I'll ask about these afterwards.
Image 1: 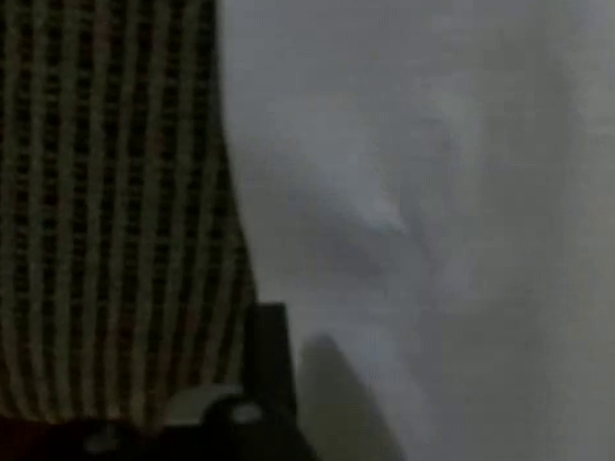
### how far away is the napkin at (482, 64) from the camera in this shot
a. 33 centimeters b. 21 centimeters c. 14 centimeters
c

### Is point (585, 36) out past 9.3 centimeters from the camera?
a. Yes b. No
a

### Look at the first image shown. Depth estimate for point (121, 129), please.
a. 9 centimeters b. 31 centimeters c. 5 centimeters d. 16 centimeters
d

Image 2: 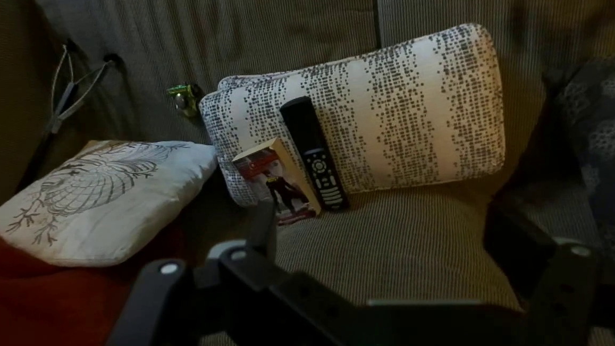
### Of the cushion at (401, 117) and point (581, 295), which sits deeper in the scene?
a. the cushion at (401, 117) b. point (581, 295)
a

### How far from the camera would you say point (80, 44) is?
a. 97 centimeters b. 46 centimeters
a

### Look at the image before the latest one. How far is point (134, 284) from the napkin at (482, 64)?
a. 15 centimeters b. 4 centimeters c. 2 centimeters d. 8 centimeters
d

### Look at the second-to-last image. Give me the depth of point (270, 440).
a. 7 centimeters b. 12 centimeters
b

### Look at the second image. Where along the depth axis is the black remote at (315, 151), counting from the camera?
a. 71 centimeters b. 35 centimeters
a

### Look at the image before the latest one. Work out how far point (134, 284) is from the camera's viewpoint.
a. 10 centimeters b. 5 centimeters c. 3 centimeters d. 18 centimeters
d

